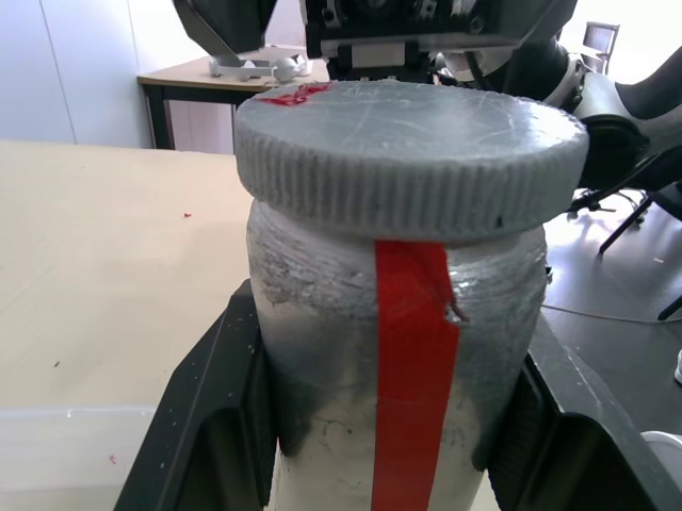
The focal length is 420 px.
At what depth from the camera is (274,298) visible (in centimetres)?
6.0

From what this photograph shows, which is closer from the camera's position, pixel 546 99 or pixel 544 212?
pixel 544 212

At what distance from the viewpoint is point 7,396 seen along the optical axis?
0.812ft

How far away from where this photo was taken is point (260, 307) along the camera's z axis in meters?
0.064

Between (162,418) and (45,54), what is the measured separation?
1003mm

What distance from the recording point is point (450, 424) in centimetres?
6.1

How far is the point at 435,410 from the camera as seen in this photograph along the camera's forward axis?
59 millimetres

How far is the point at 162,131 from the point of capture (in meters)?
1.151

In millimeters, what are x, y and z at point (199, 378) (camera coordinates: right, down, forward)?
(-21, 18, 62)

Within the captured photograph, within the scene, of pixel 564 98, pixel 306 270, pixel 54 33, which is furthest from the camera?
pixel 54 33

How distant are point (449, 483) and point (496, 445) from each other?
0.010 metres

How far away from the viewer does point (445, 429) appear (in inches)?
2.42

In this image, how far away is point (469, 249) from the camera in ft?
0.183

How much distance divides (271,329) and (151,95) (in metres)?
1.227

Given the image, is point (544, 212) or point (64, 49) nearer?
point (544, 212)

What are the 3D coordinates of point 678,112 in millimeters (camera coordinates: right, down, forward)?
(231, -100, 284)

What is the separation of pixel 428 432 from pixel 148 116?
1235 millimetres

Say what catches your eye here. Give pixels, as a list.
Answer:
- red strip (413, 351)
- ribbed grey lid (411, 148)
